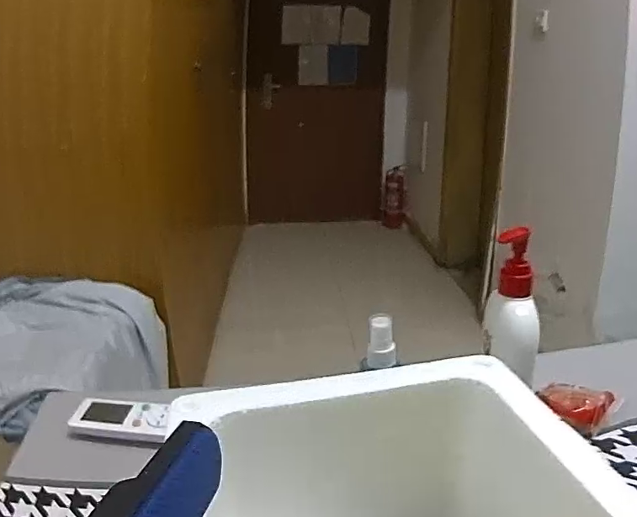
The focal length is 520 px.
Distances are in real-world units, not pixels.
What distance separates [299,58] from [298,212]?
1.17 m

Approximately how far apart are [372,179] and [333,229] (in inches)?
19.69

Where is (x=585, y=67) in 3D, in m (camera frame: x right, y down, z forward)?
(0.804, -0.613, 1.385)

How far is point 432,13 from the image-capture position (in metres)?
3.00

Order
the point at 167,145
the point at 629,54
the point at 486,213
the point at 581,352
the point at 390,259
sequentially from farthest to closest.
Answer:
1. the point at 390,259
2. the point at 486,213
3. the point at 167,145
4. the point at 629,54
5. the point at 581,352

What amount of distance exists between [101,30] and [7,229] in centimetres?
61.7

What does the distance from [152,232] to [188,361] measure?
50.3 cm

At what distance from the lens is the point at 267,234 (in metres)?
3.75

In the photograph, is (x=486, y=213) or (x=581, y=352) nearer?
(x=581, y=352)

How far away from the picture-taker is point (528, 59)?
1773mm

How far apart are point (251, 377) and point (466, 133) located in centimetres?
175.4

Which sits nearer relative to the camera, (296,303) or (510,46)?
(510,46)

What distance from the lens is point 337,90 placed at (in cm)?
371.5

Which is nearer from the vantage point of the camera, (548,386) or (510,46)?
(548,386)

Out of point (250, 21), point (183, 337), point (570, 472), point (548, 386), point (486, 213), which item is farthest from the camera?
point (250, 21)

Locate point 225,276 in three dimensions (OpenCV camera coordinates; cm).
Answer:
(-50.4, 9.3, 278.0)

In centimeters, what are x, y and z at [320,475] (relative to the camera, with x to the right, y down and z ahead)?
(-0.3, 11.2, 25.3)

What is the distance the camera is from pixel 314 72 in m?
3.66

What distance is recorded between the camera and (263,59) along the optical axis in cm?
361.0

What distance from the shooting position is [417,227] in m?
3.50

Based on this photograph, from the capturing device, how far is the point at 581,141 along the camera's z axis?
1440 mm

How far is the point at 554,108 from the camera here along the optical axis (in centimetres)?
160.2

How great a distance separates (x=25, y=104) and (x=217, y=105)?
1.36 meters
